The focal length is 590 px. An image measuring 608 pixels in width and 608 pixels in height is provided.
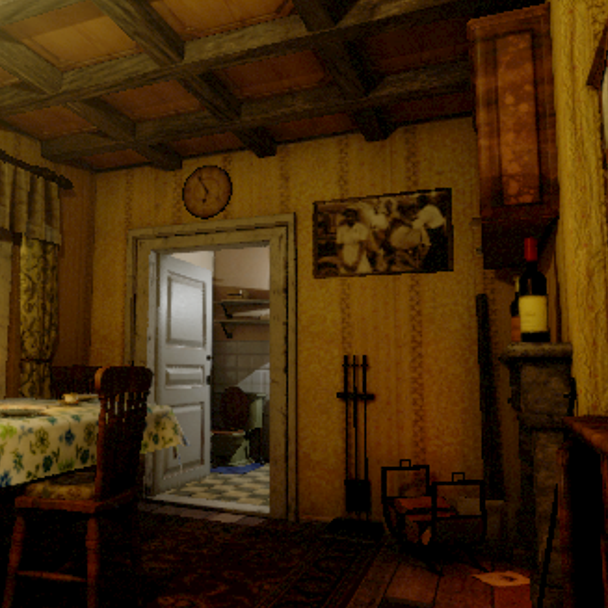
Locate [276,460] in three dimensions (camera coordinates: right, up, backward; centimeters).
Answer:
(-24, -118, -453)

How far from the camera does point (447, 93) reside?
12.6ft

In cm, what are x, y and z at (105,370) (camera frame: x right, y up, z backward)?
(-80, -27, -228)

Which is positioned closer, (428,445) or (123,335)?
(428,445)

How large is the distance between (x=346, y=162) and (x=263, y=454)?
4061 mm

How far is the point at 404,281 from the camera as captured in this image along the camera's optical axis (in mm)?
4431

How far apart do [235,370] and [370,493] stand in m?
3.50

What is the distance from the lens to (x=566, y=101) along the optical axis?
8.19 ft

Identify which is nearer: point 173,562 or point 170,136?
point 173,562

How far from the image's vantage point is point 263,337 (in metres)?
7.48

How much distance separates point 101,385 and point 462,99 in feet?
10.4

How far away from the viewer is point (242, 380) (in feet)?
24.6

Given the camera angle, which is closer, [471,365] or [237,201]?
[471,365]

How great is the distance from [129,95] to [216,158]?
119cm

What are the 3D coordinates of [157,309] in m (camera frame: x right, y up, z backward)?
(-1.31, -0.05, -5.08)

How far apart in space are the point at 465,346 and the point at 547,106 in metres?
1.89

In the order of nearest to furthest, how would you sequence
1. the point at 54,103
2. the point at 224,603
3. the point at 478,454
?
the point at 224,603 → the point at 54,103 → the point at 478,454

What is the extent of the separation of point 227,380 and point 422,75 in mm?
4777

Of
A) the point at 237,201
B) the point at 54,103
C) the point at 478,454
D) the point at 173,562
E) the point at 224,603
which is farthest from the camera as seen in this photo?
the point at 237,201

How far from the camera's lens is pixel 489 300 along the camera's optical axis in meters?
4.27

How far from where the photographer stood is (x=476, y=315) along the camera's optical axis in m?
4.25

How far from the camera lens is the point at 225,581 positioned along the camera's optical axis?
10.2 feet

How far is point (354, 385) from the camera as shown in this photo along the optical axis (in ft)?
14.4
